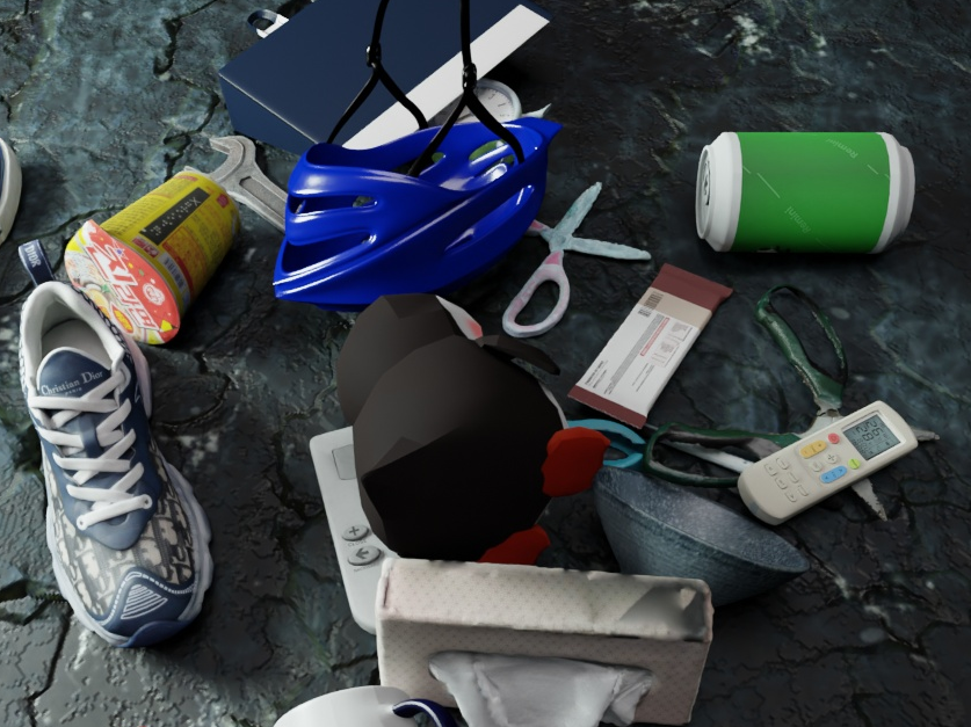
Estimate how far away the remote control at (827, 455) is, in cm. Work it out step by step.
Opposite edges: (745, 505), (904, 420)
True size parallel to the image plane ≈ 11.4 cm
Size in the image = √((904 − 745)² + (505 − 420)²) = 180 px
Focal length ≈ 1060 px
Distance = focal length × true size / size in the image = 1060 × 11.4 / 180 = 67.1 cm
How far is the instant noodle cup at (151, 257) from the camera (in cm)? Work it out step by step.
Opposite edges: (217, 183), (102, 309)
True size parallel to the image plane ≈ 13.0 cm
Size in the image = √((217 − 102)² + (309 − 183)²) = 171 px
Distance = focal length × true size / size in the image = 1060 × 13.0 / 171 = 80.6 cm
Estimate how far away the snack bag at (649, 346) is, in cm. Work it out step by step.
Opposite edges: (696, 274), (603, 413)
True size parallel to the image plane ≈ 11.9 cm
Size in the image = √((696 − 603)² + (413 − 274)²) = 167 px
Distance = focal length × true size / size in the image = 1060 × 11.9 / 167 = 75.5 cm
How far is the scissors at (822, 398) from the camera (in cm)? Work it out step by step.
Opposite edges: (763, 292), (937, 439)
True size parallel to the image plane ≈ 15.5 cm
Size in the image = √((937 − 763)² + (439 − 292)²) = 228 px
Distance = focal length × true size / size in the image = 1060 × 15.5 / 228 = 72.1 cm
